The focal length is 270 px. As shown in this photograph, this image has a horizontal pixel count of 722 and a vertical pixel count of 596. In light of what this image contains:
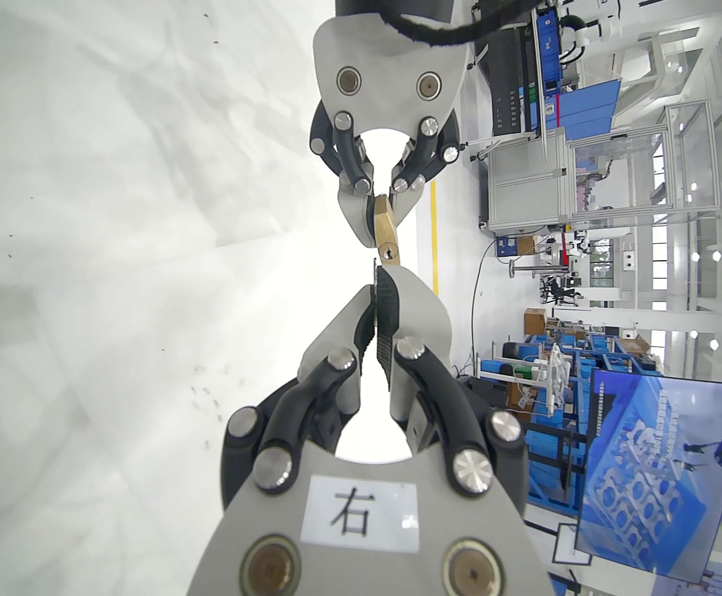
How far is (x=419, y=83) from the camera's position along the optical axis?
0.133m

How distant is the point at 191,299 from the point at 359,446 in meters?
0.305

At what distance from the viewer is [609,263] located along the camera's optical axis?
18.834 feet

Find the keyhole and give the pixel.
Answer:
(388,252)

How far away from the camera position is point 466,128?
9.115 ft

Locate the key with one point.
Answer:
(375, 272)

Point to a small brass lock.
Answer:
(386, 227)

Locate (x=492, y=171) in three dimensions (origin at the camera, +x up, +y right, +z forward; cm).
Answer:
(128.3, 142.0, 294.7)

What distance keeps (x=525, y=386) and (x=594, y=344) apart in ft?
10.688

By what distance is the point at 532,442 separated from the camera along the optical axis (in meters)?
2.272

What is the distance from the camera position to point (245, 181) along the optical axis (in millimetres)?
251

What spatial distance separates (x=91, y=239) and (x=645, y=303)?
8.202 meters

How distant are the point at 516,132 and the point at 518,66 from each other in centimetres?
61.1

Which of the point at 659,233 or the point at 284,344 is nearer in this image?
the point at 284,344

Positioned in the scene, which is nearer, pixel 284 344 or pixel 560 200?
pixel 284 344

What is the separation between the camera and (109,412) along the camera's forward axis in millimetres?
175

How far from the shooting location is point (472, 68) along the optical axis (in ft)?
9.701

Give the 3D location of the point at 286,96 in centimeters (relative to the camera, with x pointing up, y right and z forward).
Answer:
(20.7, -8.6, 28.1)

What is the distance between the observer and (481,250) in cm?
317.8

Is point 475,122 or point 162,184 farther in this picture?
point 475,122
